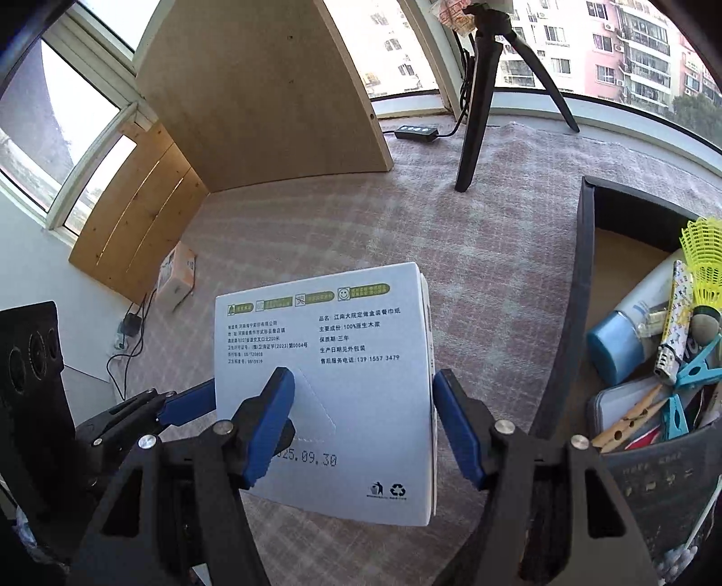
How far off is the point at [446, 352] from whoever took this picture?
0.200 m
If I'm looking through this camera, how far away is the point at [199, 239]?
0.521 m
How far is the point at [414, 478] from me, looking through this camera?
0.096 m
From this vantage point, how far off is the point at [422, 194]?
0.276 m
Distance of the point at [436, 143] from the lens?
0.303 m
